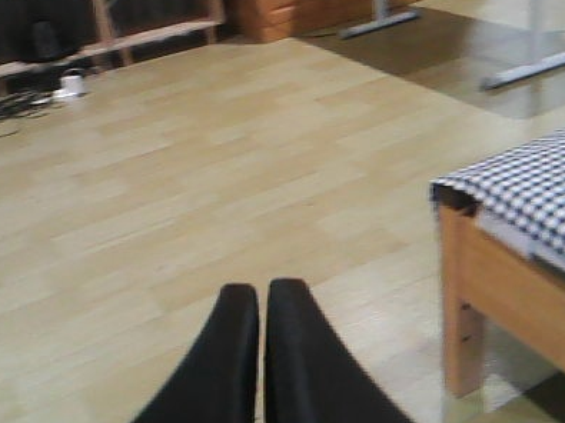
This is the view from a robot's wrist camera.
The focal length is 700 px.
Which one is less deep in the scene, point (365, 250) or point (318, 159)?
point (365, 250)

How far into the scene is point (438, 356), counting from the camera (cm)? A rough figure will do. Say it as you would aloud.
one hundred forty-five centimetres

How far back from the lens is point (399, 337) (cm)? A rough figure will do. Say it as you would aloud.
one hundred fifty-one centimetres

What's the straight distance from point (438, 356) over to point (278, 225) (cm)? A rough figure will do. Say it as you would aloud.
sixty-four centimetres

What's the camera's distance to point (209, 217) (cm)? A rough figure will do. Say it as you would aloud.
two hundred two centimetres

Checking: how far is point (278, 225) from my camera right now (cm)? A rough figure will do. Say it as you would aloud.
one hundred ninety-five centimetres

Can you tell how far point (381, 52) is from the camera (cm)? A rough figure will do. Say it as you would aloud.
three hundred seventeen centimetres

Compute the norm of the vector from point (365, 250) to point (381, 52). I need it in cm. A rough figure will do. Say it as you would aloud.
one hundred sixty-two centimetres

